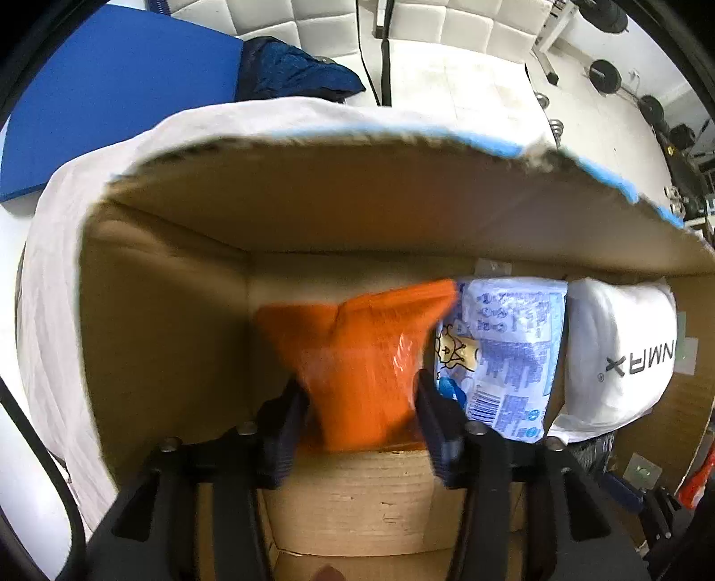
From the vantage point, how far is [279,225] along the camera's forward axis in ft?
0.294

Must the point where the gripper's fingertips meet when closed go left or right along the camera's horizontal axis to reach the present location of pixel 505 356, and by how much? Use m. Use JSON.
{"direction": "right", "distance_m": 0.069}

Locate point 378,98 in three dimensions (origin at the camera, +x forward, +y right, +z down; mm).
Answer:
(452, 40, -424)

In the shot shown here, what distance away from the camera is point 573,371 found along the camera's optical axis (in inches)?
5.02

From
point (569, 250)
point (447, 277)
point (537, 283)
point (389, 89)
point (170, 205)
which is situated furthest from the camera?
point (389, 89)

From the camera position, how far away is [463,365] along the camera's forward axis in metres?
0.129

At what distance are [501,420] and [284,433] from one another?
0.105m

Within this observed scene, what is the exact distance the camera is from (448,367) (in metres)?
0.134

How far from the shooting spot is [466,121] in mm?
445

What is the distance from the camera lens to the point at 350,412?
9.5cm

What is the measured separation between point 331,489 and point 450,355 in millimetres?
117

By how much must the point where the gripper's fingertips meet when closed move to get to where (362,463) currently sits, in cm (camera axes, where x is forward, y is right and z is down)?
(2.0, 0.2, 6.5)

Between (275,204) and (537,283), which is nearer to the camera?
(275,204)

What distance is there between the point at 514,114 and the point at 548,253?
1.976 feet

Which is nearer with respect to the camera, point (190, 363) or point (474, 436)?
point (474, 436)

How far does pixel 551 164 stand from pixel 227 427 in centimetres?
15.8

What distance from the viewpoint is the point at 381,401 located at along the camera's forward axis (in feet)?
0.314

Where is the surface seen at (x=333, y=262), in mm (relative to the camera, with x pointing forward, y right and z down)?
(145, -14, -22)

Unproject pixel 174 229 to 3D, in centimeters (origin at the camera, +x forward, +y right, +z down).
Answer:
(7.8, -6.5, -2.6)

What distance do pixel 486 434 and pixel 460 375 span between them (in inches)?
2.42

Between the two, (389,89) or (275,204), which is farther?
(389,89)

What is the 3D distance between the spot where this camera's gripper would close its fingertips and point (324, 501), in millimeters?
105

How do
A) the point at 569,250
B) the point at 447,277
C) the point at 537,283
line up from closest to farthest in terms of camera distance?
the point at 569,250 → the point at 537,283 → the point at 447,277

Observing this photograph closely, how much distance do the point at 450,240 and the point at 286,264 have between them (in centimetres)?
8.6

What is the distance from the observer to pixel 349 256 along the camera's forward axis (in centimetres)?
14.5

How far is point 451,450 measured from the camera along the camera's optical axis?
0.067 metres

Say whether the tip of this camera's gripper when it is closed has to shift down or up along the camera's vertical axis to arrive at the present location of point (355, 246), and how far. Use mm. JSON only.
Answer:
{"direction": "up", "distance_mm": 62}
